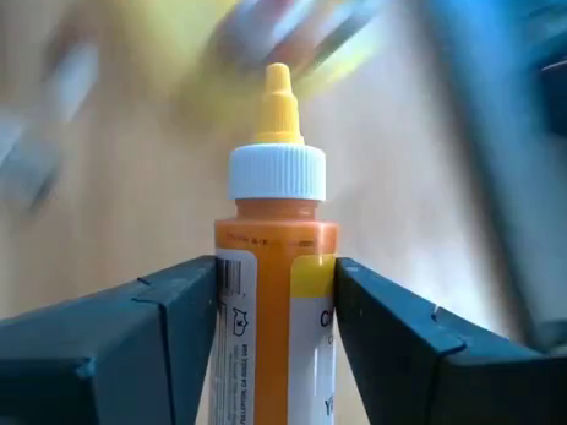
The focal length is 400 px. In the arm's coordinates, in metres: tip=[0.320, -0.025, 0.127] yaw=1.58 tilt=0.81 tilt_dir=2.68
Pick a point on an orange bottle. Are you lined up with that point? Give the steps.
Orange bottle: pixel (274, 249)
Where the gripper would land if lowered straight down: (281, 273)
Error right in the picture ≈ -0.011 m
Error up in the picture ≈ 0.002 m
Picture right, in the arm's axes = (cos(yaw), sin(yaw)) = (cos(1.58), sin(1.58)) = (-0.009, 1.000)
Picture up, in the arm's axes = (-sin(yaw), cos(yaw)) = (-1.000, -0.009)
Move = error right × picture right + error up × picture up = -0.011 × (-0.009, 1.000) + 0.002 × (-1.000, -0.009) = (-0.002, -0.011) m
New position = tip + move = (0.320, -0.025) + (-0.002, -0.011) = (0.318, -0.036) m
Distance to move = √((-0.002)² + (-0.011)²) = 0.011 m
Lined up (within 0.02 m)? 0.011 < 0.02, so yes
